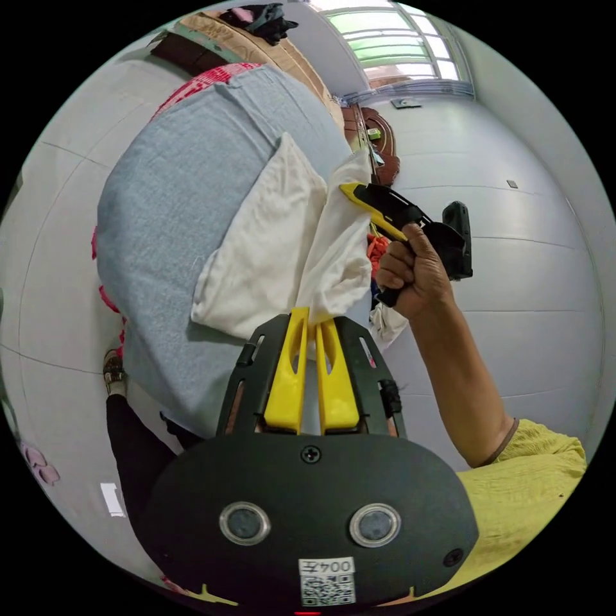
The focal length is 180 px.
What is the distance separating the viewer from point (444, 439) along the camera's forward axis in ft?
3.367

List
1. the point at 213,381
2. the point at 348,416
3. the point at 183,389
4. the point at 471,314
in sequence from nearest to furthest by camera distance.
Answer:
the point at 348,416 < the point at 183,389 < the point at 213,381 < the point at 471,314

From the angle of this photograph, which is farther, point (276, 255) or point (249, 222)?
point (276, 255)

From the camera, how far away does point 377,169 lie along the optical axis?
1646 mm

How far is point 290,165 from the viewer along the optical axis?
287 mm

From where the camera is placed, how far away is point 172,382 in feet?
0.488

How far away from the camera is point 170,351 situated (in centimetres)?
14.9

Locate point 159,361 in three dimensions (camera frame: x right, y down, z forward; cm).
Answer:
(-15.0, 4.7, 13.9)

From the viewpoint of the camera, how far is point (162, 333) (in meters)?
0.142

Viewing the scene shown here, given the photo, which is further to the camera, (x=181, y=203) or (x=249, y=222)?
(x=249, y=222)

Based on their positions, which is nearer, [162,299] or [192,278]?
[162,299]

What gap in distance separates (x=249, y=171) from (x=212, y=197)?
0.100m

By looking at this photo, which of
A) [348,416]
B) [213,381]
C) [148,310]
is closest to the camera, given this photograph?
[348,416]

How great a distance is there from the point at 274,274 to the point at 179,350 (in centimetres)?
17.0

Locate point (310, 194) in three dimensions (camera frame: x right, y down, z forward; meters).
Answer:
(0.000, -0.282, 0.372)

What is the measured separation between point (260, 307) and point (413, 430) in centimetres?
166.6

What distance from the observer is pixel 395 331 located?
983 millimetres

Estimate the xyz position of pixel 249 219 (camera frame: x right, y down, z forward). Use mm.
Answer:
(-82, -128, 219)

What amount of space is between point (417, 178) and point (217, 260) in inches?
95.52

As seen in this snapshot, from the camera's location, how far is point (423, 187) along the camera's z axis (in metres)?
1.475

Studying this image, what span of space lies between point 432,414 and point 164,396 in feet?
5.553

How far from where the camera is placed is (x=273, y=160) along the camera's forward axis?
25.1cm

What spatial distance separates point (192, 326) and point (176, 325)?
0.019 metres
